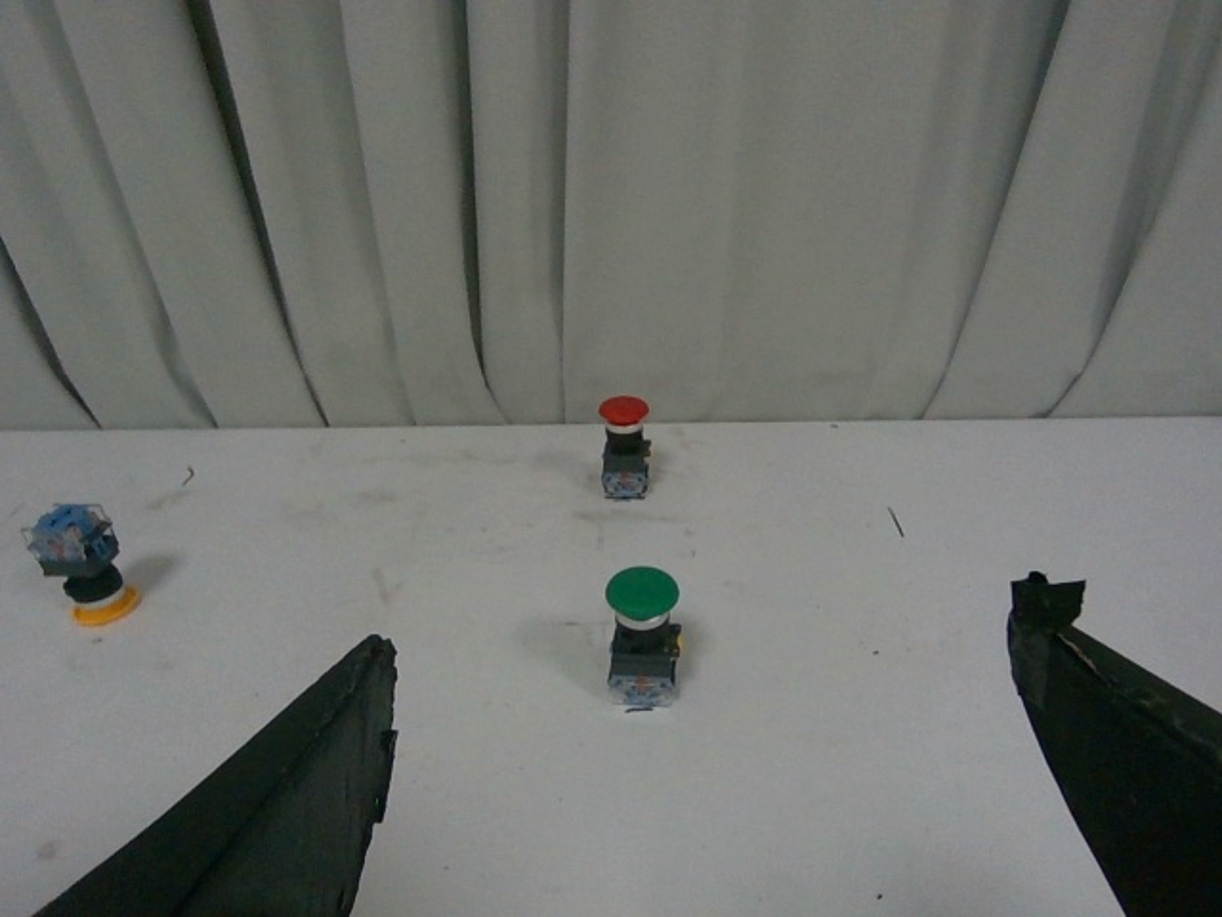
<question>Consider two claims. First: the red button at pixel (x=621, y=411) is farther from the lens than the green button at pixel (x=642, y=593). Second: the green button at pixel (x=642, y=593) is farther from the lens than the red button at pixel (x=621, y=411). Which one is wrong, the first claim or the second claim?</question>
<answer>the second claim</answer>
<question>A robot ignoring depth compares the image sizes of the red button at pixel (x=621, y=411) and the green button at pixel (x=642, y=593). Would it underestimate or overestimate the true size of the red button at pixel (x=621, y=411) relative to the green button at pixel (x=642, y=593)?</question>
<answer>underestimate</answer>
